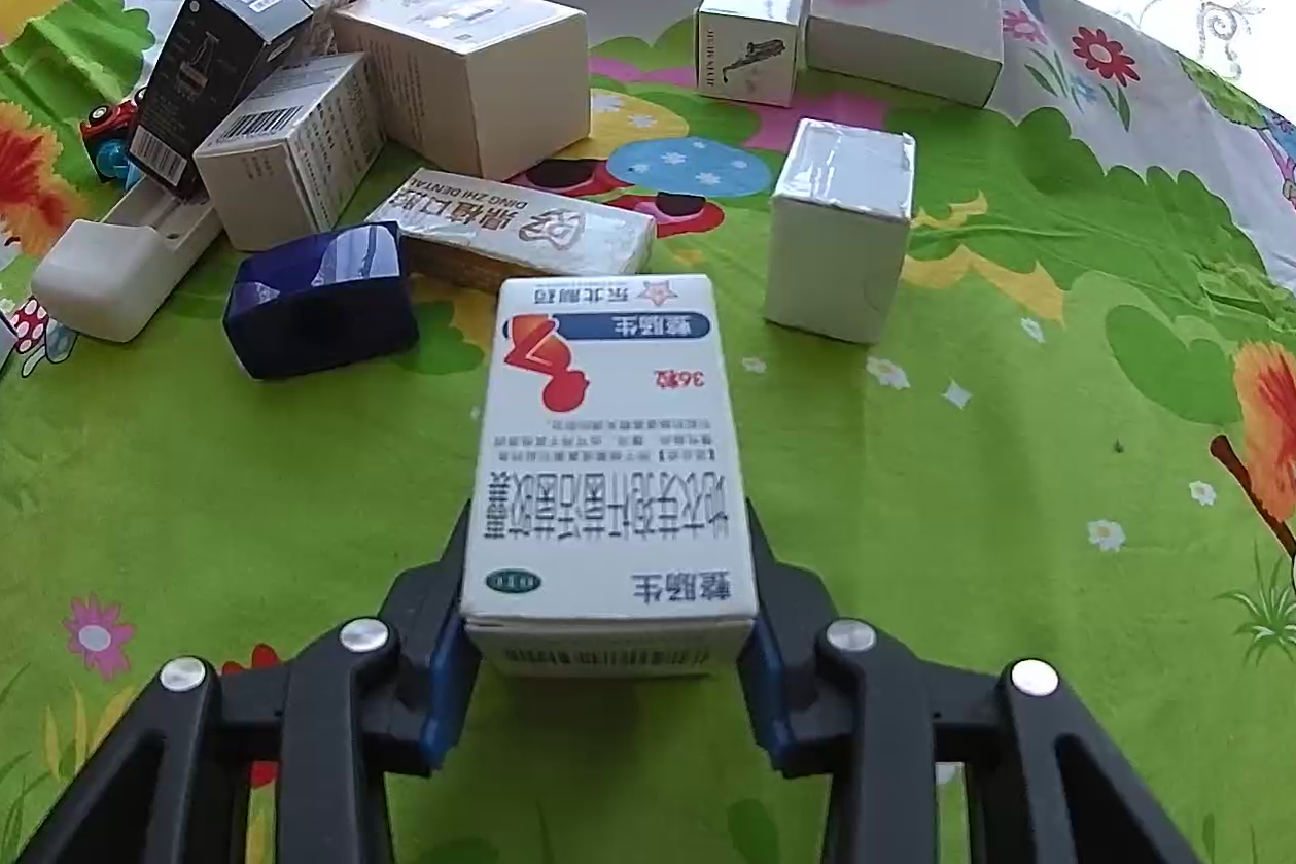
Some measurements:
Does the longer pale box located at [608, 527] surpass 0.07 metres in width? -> No.
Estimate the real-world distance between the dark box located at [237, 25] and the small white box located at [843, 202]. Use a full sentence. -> The dark box located at [237, 25] and the small white box located at [843, 202] are 0.189 metres apart.
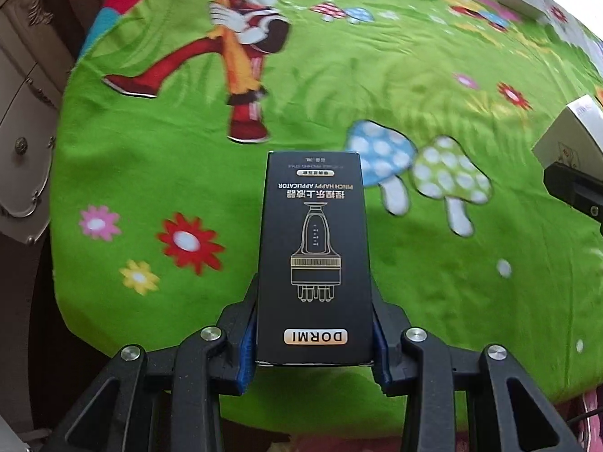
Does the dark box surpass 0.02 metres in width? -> Yes.
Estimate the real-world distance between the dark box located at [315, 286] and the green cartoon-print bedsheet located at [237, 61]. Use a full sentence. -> The dark box located at [315, 286] and the green cartoon-print bedsheet located at [237, 61] are 0.182 metres apart.
